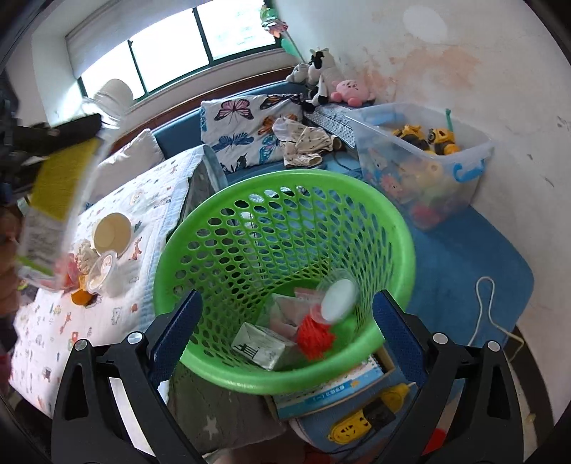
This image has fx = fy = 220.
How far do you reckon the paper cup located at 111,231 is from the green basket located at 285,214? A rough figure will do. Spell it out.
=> Twenty-eight centimetres.
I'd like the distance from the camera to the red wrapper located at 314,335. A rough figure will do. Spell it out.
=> Thirty-one centimetres.
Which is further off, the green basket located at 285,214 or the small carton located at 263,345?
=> The green basket.
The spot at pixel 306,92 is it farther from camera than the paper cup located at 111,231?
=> Yep.
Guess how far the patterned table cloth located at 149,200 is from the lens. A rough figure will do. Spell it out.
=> Forty centimetres.
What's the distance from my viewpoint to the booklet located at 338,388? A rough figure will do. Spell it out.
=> Twenty-nine centimetres.
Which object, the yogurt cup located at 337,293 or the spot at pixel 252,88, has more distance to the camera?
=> The spot at pixel 252,88.
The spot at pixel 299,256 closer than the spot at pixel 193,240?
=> Nope.
